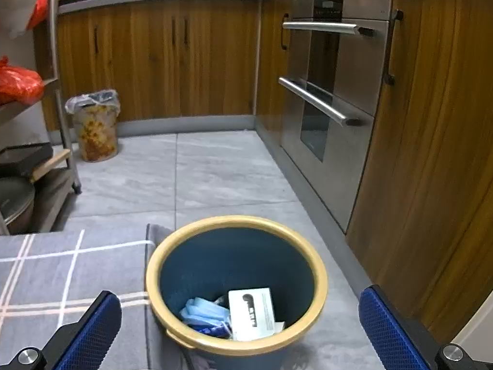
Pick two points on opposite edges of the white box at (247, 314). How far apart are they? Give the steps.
True size ≈ 7.0 cm
Edge pixels: (230, 317), (273, 312)
Size in the image = sqrt((273 - 230)^2 + (317 - 312)^2) = 43 px
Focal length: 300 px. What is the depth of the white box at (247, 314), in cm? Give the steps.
Depth = focal length * true size / size in the image = 300 * 7.0 / 43 = 48.8 cm
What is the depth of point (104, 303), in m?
0.097
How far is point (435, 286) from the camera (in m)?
0.407
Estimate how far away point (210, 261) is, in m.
0.527
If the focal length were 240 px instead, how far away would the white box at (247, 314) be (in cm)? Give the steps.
Depth = focal length * true size / size in the image = 240 * 7.0 / 43 = 39.1 cm
